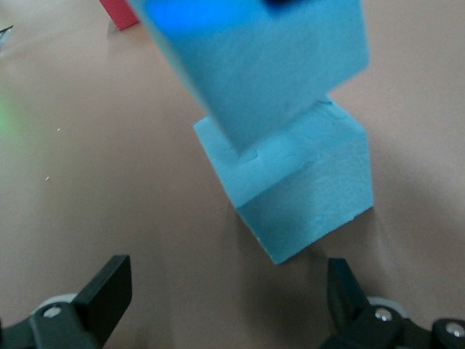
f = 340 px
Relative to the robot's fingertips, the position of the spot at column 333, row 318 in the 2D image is lower.
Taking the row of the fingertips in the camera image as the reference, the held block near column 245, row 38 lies above it.
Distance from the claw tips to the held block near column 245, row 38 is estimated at 11.3 centimetres.
